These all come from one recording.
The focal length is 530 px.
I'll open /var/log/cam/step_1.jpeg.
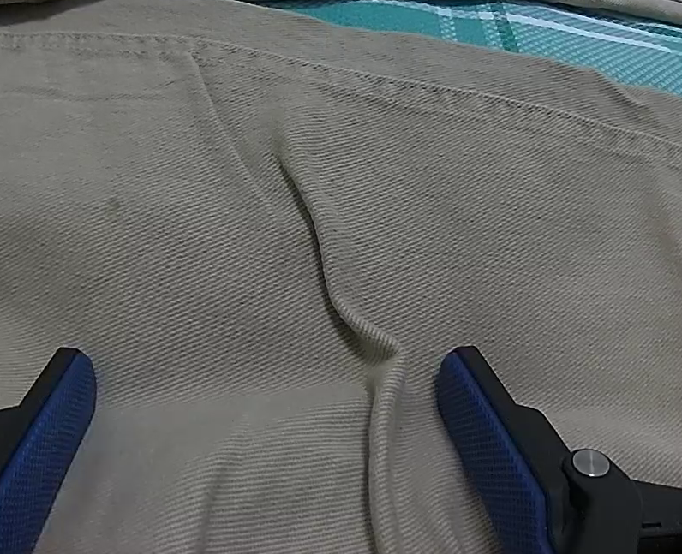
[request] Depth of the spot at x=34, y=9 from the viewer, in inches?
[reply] about 6.2 inches
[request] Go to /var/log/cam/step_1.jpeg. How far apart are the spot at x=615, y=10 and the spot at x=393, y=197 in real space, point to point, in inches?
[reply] about 6.4 inches
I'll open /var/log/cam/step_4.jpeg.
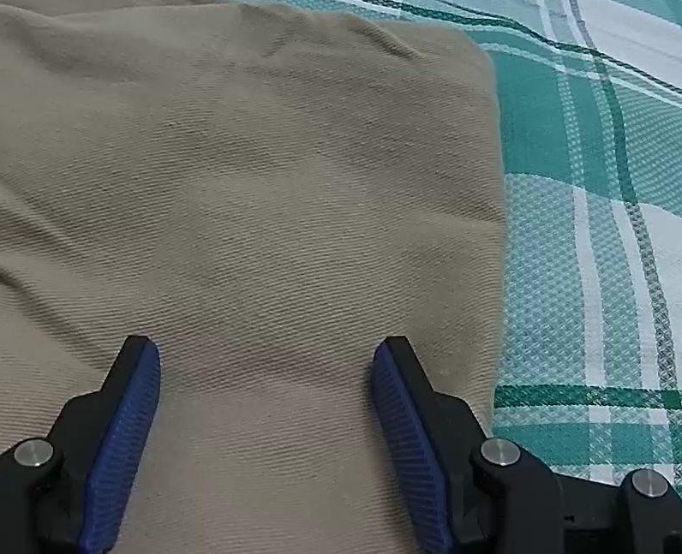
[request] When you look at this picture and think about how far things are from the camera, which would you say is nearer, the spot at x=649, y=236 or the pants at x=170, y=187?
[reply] the pants at x=170, y=187
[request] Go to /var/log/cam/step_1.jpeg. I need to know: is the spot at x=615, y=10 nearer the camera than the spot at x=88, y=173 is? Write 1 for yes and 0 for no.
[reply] 0
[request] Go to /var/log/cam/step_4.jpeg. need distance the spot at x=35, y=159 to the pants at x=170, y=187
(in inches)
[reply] about 1.7 inches
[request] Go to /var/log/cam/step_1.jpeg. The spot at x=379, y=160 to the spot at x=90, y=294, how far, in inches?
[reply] about 3.1 inches
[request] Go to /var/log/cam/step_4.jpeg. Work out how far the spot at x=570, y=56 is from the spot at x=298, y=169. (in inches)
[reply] about 6.1 inches
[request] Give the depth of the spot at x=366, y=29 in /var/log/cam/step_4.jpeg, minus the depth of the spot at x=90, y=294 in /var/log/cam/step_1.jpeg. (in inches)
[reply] 1.9 inches
